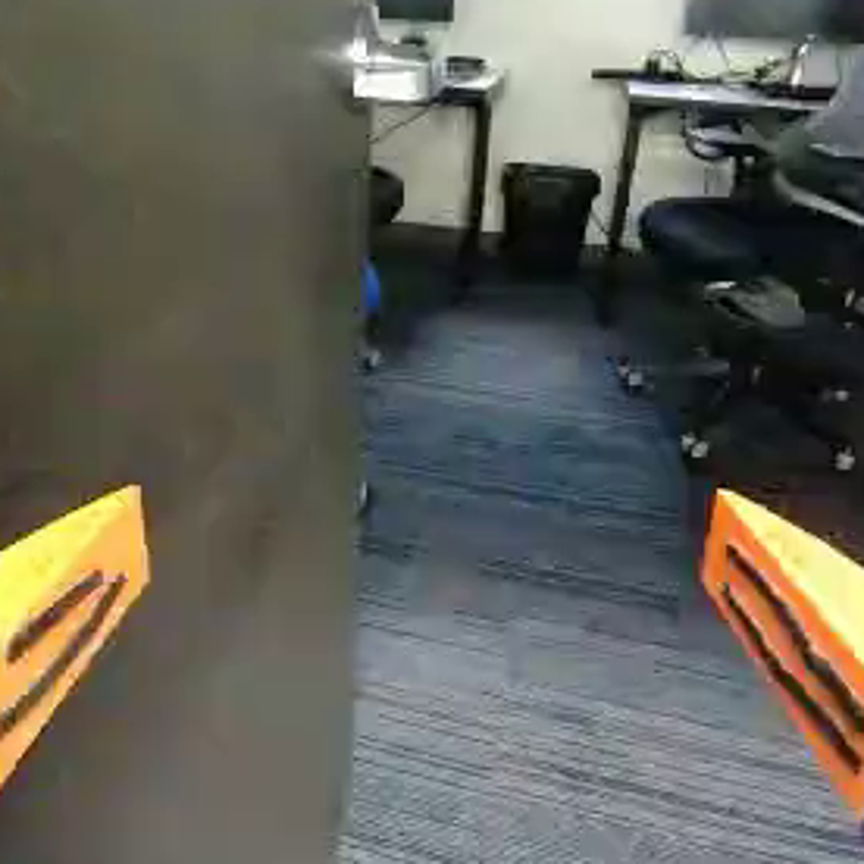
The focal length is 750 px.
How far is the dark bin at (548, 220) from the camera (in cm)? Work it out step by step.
Physical size ≈ 31.0 cm
Edge pixels: (505, 220), (586, 220)
Apparent size = 586 − 505 = 81 px
Depth = focal length × physical size / apparent size = 750 × 31.0 / 81 = 287.0 cm
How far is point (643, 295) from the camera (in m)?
2.826
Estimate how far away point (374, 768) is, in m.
1.114
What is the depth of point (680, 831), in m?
1.047
